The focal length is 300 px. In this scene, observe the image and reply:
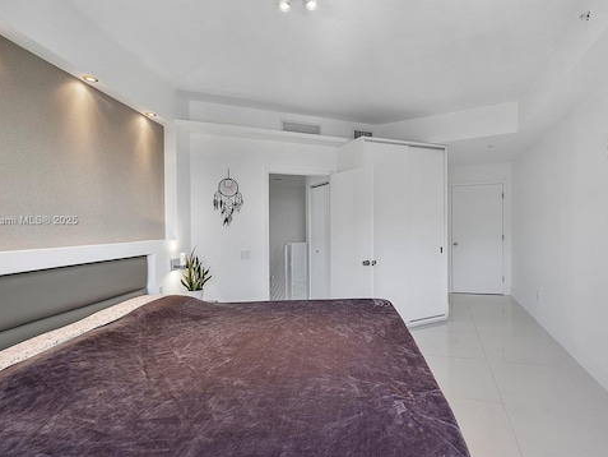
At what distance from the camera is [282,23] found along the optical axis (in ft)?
6.53

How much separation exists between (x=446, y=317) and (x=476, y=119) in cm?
239

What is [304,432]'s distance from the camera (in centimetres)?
91

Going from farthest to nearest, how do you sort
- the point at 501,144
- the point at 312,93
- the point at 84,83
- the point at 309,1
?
the point at 501,144 > the point at 312,93 > the point at 84,83 > the point at 309,1

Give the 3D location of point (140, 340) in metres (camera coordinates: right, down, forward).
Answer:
(-0.80, 0.55, 1.58)

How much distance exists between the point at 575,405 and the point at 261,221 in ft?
10.1

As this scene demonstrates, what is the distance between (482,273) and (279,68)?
4.45m

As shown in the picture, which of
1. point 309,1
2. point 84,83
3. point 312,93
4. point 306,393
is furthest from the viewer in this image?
point 312,93

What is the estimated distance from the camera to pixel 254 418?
3.21 ft

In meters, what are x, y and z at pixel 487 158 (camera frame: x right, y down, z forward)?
(2.80, -1.06, 4.42)

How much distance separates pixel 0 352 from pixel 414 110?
3847mm

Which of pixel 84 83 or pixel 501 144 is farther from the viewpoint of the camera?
pixel 501 144

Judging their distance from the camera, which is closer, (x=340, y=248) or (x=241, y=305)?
(x=241, y=305)

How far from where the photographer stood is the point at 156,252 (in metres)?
2.69

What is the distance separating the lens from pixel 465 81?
8.92ft

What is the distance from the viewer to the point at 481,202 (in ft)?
15.9

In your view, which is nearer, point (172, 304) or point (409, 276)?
point (172, 304)

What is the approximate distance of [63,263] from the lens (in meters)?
1.79

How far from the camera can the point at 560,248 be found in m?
2.88

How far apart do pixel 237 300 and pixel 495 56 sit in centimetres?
335

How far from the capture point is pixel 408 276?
3.51 metres

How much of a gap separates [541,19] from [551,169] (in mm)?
1812

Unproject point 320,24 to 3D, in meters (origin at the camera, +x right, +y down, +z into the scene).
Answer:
(0.12, -1.35, 1.98)
